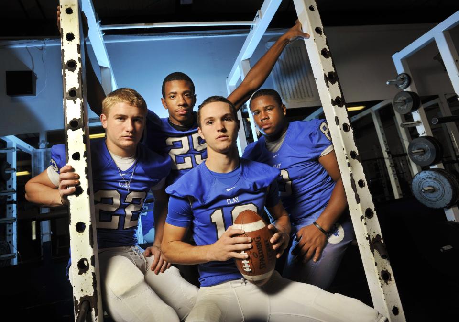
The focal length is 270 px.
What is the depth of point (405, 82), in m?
3.254
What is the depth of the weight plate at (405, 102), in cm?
314.8
